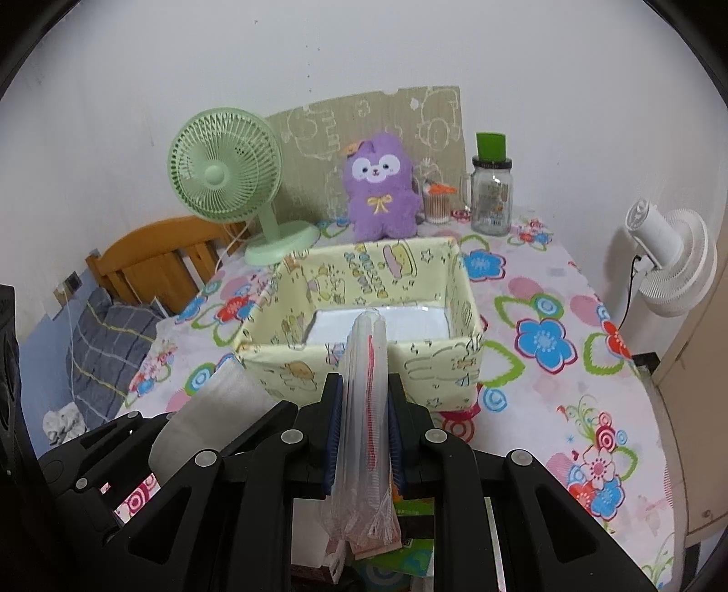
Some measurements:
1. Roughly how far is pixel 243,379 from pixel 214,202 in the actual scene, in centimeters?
41.5 cm
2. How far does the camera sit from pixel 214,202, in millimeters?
408 mm
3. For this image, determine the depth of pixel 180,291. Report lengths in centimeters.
85.9 cm
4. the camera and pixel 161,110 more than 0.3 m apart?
yep
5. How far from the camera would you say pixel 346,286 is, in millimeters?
337 mm
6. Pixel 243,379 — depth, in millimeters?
117 mm
